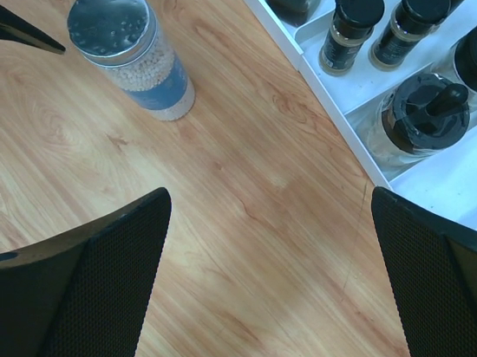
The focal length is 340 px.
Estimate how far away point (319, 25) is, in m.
0.37
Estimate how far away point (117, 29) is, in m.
0.23
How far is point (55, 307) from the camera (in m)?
0.07
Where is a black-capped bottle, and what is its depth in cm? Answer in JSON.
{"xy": [359, 3], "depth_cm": 27.8}
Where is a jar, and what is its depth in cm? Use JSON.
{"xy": [114, 29], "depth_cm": 22.5}
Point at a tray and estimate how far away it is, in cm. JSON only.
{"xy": [469, 183], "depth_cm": 35.8}
